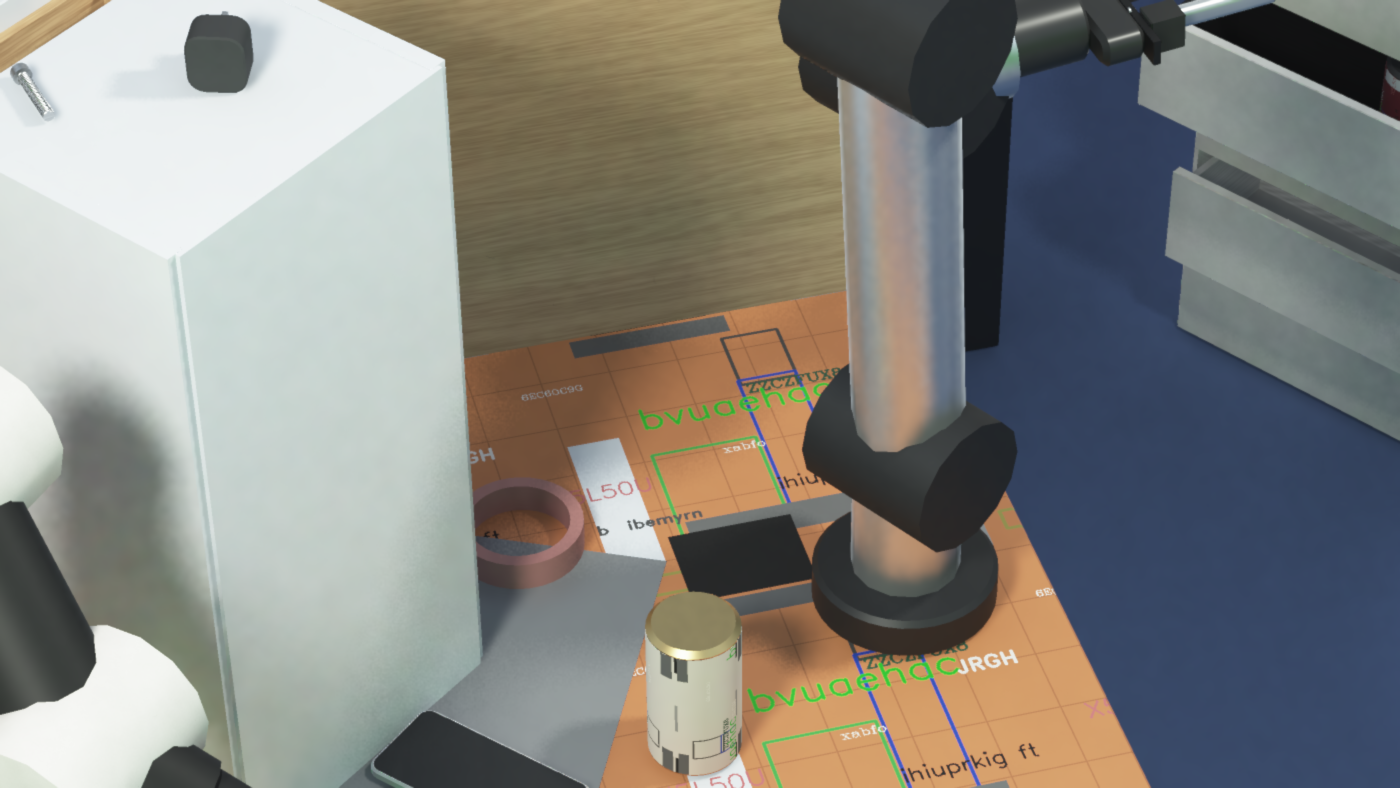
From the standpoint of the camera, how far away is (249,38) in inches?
91.73

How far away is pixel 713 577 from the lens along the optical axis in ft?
9.08

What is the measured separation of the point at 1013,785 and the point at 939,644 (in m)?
0.14

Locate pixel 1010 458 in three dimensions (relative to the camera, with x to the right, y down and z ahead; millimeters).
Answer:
(220, 46, 2656)

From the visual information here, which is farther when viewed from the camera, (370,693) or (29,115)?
(370,693)

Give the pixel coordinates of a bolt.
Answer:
[31,89]

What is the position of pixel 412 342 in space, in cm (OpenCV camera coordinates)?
(-18.8, -3.4, 245.7)

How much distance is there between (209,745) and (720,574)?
1.469 ft

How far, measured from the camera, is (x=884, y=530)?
8.740 ft

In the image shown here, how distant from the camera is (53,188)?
2.26 metres

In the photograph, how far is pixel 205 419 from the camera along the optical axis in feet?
7.55

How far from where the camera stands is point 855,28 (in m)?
2.35

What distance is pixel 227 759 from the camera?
8.182 feet

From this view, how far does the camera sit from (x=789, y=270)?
10.403ft

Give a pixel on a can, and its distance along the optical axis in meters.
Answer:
[694,683], 2.552 meters

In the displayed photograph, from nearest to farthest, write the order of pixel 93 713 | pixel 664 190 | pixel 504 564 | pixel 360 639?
pixel 93 713
pixel 360 639
pixel 504 564
pixel 664 190

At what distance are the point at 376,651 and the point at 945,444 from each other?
41.7 cm

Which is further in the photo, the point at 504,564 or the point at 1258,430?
the point at 1258,430

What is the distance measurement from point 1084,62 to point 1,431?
2.73m
